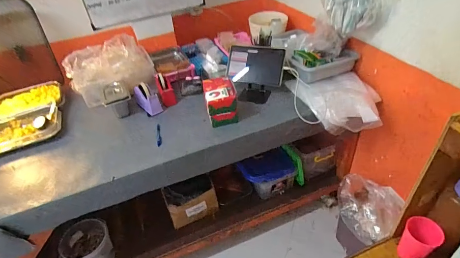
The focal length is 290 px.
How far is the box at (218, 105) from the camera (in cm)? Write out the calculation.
Endpoints: (216, 78), (226, 125)
Physical size ≈ 19.6 cm
Size in the image = sqrt((226 - 216)^2 + (125 - 78)^2) = 48 px
Depth = focal length * physical size / size in the image = 290 * 19.6 / 48 = 118.4 cm
